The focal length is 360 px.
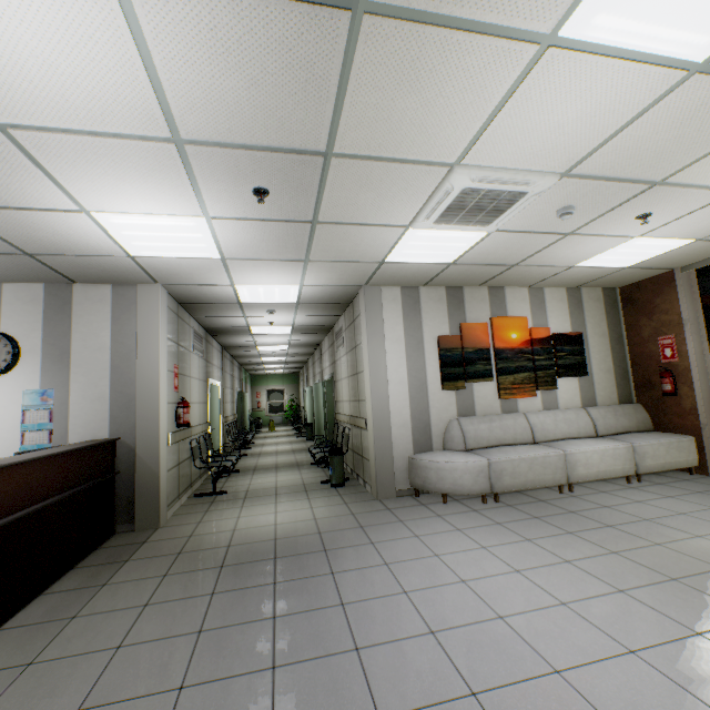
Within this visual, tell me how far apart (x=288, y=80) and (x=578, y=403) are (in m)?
6.54

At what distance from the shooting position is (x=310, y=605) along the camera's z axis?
2.69m

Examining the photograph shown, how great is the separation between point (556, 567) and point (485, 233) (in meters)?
3.35

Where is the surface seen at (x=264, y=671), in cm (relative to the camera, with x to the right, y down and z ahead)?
(-52, 183, 205)

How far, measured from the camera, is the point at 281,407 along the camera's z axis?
22.8 meters

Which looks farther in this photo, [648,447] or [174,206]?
[648,447]

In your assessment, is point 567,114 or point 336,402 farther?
point 336,402

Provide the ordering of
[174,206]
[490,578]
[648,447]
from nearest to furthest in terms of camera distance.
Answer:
[490,578]
[174,206]
[648,447]

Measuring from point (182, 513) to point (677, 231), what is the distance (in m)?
7.56

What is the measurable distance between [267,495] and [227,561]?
2442 mm

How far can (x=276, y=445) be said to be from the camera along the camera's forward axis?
12.6 metres

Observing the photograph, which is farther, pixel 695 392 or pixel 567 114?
pixel 695 392

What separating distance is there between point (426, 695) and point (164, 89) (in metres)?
3.52

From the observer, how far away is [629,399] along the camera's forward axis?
6.51 metres

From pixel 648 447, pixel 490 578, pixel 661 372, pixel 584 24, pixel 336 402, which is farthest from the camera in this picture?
pixel 336 402

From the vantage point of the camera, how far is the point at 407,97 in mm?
2113

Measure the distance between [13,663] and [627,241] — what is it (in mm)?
6995

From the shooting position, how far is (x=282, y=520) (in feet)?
15.2

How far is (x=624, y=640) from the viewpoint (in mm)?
2119

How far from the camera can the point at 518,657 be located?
204cm

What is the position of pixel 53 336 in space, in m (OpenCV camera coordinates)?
(-3.97, -0.24, 4.68)

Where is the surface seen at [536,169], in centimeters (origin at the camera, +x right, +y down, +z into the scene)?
(148, -152, 289)

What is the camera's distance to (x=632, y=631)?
219 cm
